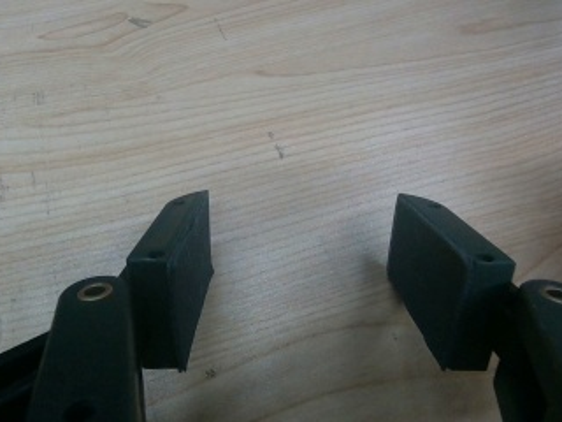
estimated depth of pixel (329, 282) (centimetres) = 10.9
camera depth of pixel (524, 167) (centimetres) = 13.1
sensor-to-pixel (148, 245) distance (centimetres) = 7.1
farther from viewpoint pixel (397, 349) vs pixel (211, 162) = pixel (211, 162)
